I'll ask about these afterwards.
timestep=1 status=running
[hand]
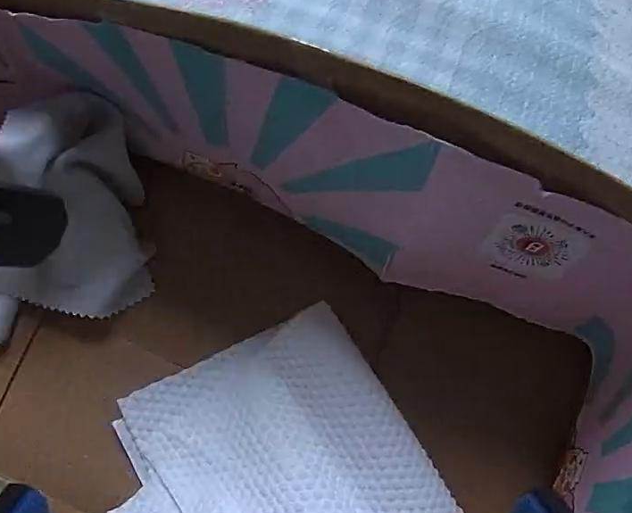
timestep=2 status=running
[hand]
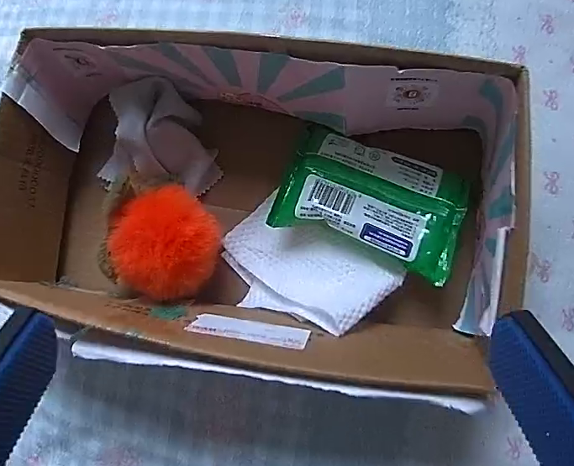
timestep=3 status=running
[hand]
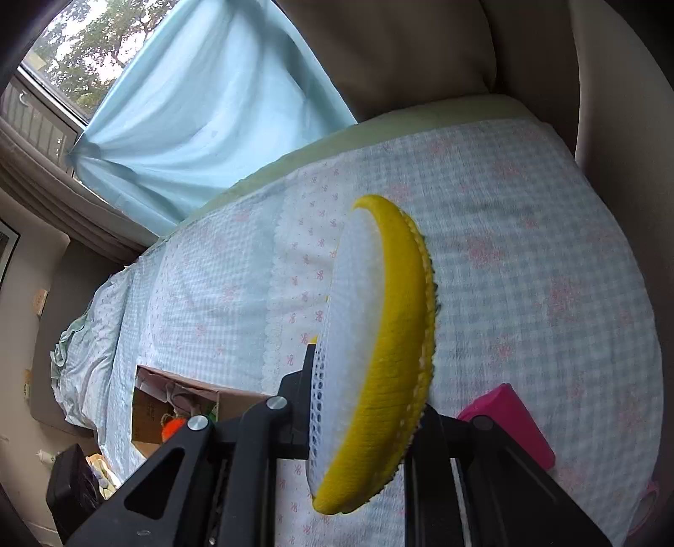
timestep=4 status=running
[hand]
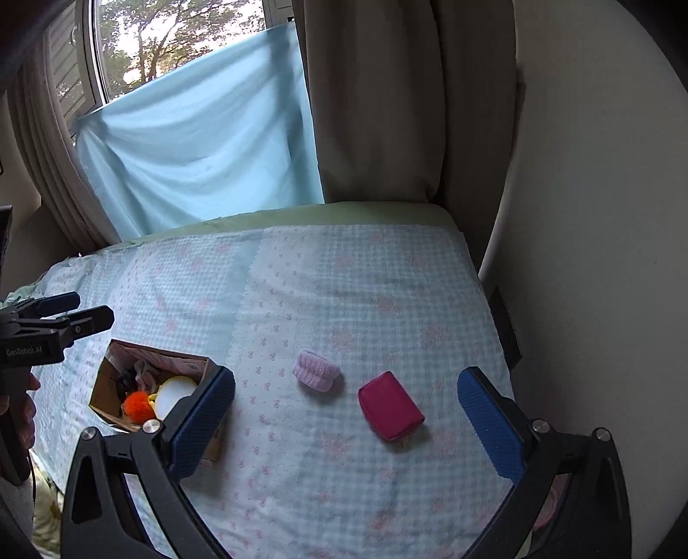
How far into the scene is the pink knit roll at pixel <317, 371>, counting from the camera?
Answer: around 41.2 cm
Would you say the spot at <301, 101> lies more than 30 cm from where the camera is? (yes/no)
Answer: yes
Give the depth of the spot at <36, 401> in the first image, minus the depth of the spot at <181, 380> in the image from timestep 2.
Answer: -15.3 cm
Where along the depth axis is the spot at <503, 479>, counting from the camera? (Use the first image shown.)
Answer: around 18.9 cm
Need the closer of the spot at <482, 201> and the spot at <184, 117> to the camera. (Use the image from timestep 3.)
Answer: the spot at <482, 201>
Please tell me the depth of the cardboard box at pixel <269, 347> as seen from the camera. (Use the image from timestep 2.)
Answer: around 26.3 cm
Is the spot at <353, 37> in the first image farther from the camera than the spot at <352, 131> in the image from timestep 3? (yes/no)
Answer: no
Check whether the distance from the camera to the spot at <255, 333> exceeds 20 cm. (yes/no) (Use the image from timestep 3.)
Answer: yes
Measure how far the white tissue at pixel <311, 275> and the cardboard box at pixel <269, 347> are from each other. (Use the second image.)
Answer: around 7.9 cm
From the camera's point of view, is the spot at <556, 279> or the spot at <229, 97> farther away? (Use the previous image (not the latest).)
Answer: the spot at <229, 97>
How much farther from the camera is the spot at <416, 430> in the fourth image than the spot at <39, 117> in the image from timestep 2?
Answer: 5.2 cm
